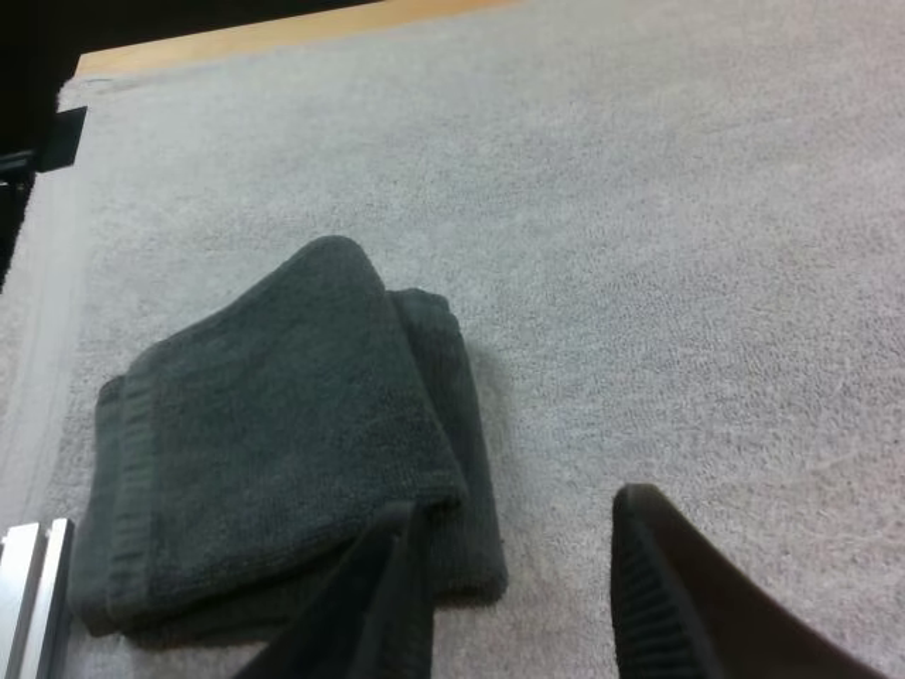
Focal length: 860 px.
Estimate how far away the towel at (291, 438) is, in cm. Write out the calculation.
Real size: about 15.4 cm
Endpoints: (94, 471), (476, 408)
Apparent size = sqrt((476 - 94)^2 + (471 - 408)^2) = 387 px
Distance from the camera = focal length * real size / apparent size = 860 * 15.4 / 387 = 34.2 cm
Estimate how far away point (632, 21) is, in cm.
62.7
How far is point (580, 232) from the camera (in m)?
0.467
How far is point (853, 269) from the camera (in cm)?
42.4
